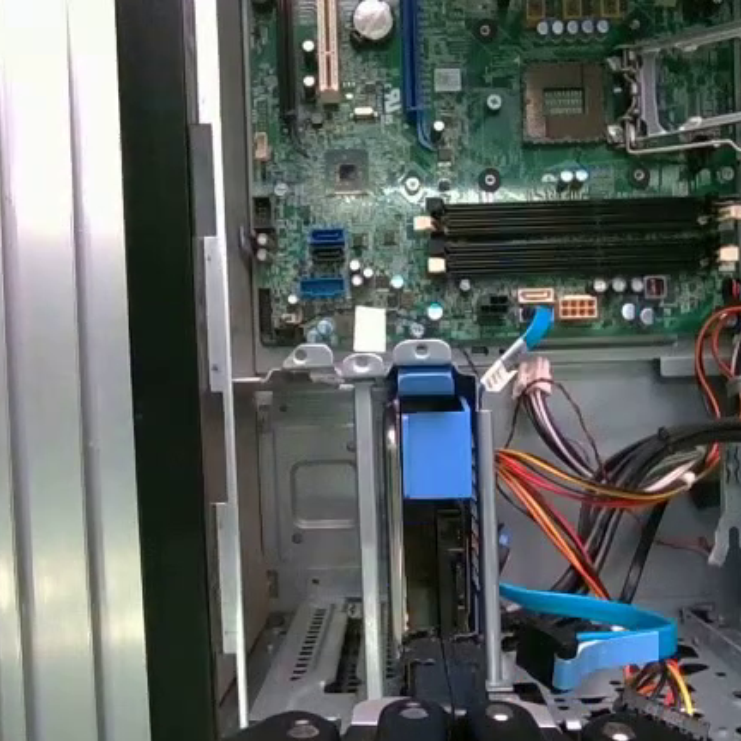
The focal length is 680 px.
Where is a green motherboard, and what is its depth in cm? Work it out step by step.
Location: (445, 184)
Edge pixels: (253, 173), (738, 173)
Size in pixels = 738 − 253 = 485 px
Real size ≈ 24.2 cm
Distance = focal length × real size ÷ size in pixels = 680 × 24.2 ÷ 485 = 33.9 cm
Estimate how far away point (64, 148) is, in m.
0.357
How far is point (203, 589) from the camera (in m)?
0.189
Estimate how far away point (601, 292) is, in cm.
33.6
